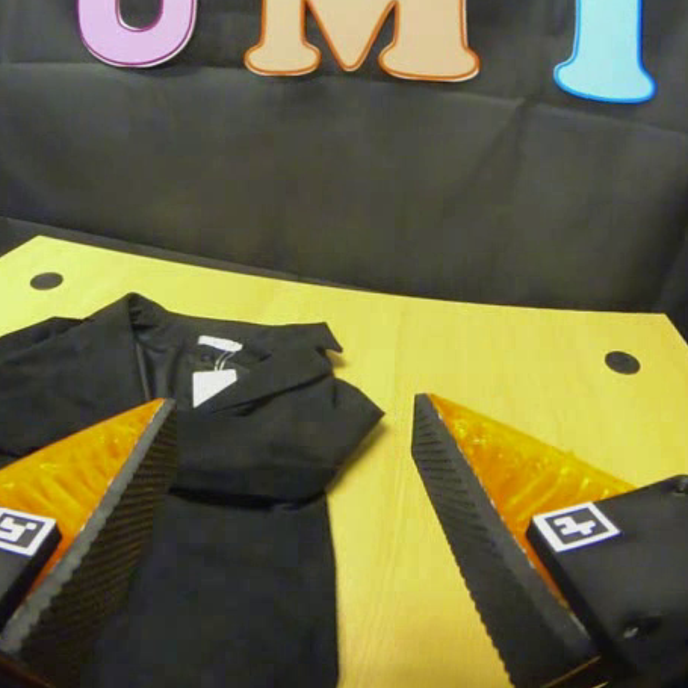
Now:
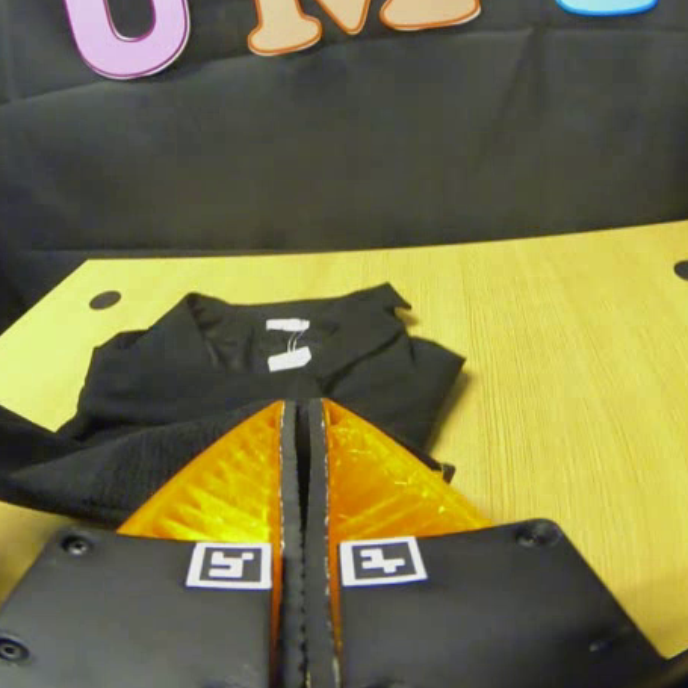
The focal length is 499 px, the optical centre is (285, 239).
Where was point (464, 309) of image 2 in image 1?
[393, 361]
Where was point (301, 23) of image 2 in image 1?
[301, 49]
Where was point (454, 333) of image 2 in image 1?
[377, 383]
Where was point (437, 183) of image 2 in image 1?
[393, 230]
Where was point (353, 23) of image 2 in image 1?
[351, 60]
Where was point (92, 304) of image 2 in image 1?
[33, 282]
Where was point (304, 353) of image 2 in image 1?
[230, 375]
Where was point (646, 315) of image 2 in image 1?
[567, 398]
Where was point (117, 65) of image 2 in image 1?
[113, 51]
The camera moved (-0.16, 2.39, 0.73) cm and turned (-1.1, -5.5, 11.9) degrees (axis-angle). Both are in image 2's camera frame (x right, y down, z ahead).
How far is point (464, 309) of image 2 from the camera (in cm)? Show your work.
Match in image 1: (393, 361)
Lens distortion: too large to triangulate
Estimated depth ≈ 55.4 cm
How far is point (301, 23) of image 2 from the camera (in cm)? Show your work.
Match in image 1: (301, 49)
Lens distortion: too large to triangulate
Estimated depth ≈ 67.1 cm
